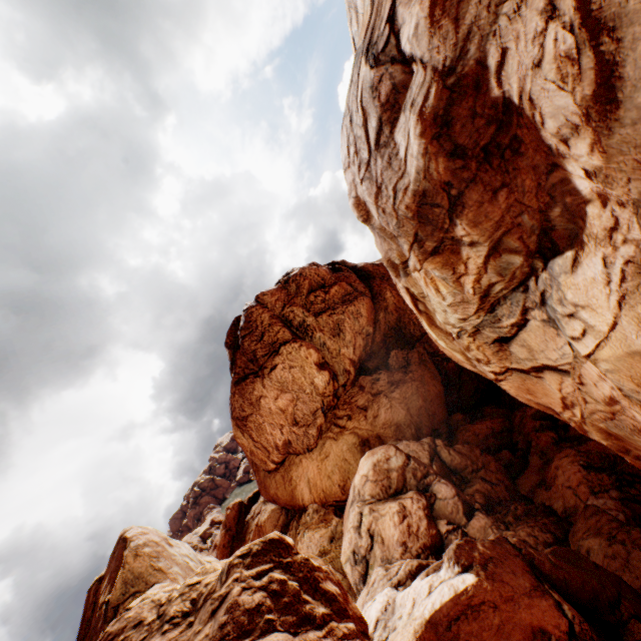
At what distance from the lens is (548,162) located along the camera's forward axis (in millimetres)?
7008

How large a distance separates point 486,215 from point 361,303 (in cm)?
2230

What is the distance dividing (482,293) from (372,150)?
6888 mm

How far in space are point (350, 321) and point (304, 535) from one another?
2019cm

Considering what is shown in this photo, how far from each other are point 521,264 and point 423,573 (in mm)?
13524

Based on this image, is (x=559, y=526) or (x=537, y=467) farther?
(x=537, y=467)

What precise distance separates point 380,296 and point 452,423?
56.9ft

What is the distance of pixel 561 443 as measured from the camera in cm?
2809

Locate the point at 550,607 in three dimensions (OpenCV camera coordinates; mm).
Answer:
(7850, 9799, 10945)

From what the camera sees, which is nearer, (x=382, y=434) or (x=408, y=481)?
(x=408, y=481)

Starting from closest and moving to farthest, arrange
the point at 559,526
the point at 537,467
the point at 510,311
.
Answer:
the point at 510,311
the point at 559,526
the point at 537,467

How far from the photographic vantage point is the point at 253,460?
33.4m

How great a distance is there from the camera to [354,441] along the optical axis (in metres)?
32.6

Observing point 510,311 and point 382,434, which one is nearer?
point 510,311

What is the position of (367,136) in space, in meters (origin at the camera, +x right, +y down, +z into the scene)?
(1.81, -7.13, 12.43)

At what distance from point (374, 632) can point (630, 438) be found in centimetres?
1261

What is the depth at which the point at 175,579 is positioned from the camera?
1036 inches

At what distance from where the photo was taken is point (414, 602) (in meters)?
12.5

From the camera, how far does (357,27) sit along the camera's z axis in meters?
14.7

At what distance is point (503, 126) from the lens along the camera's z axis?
7.48m

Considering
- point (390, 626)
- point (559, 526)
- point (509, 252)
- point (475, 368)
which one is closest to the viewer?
point (509, 252)

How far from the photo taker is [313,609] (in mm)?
13180

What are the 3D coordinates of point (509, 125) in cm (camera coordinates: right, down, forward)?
(430, -444, 730)
